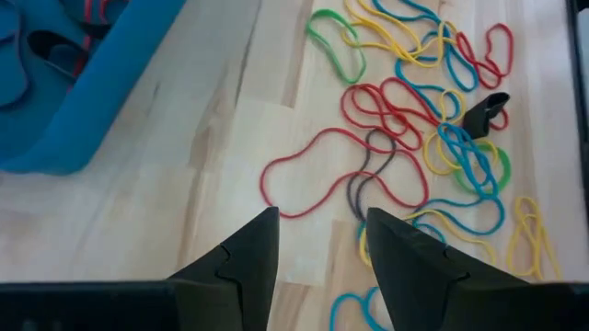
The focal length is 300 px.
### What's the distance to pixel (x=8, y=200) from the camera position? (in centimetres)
17.1 centimetres

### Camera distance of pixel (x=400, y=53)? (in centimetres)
27.4 centimetres

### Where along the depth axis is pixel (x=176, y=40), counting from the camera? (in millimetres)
220 millimetres

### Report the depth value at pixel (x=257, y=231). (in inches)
3.3 inches

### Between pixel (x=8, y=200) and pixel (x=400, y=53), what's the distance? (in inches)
12.2 inches

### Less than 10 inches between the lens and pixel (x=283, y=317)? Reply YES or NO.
YES

